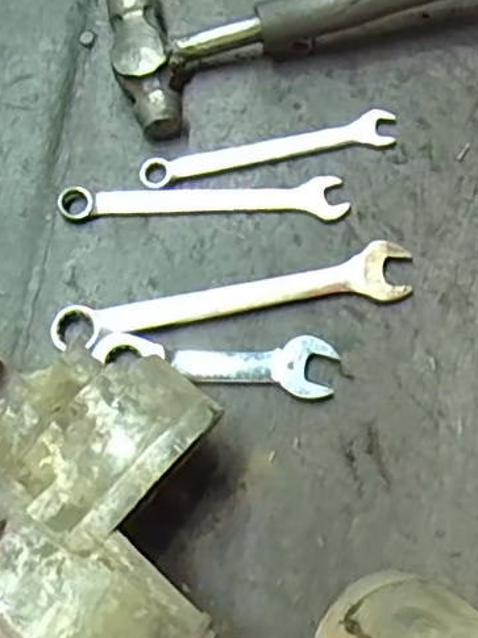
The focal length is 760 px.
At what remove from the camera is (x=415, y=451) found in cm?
42.1

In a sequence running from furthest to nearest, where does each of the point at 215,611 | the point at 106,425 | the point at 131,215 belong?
the point at 131,215 → the point at 215,611 → the point at 106,425

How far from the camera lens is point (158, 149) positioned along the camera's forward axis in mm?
460

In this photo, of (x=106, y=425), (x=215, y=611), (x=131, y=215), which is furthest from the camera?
(x=131, y=215)

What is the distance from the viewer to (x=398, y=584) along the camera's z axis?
349mm

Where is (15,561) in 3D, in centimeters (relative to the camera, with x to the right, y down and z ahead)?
(-9.1, 9.8, 31.4)

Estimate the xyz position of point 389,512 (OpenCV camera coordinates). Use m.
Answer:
(0.081, 0.104, 0.413)

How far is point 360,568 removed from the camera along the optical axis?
0.405m

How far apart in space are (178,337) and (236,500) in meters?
0.093

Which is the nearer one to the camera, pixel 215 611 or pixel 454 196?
pixel 215 611

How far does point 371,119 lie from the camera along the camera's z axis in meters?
0.460

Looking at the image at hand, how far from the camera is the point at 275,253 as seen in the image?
0.446 metres

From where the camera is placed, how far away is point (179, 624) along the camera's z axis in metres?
0.314

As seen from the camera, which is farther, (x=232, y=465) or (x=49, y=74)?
(x=49, y=74)

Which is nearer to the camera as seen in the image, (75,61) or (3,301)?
(3,301)

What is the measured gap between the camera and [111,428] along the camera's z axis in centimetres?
32.7

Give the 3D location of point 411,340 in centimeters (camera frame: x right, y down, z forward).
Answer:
(9.9, 1.2, 43.7)

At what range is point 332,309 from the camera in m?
0.439

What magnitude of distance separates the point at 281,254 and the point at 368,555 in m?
0.173

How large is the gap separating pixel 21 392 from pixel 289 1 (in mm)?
269

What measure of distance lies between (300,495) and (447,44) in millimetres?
297

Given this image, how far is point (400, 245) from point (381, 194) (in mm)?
34

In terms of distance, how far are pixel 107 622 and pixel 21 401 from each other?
0.325 feet
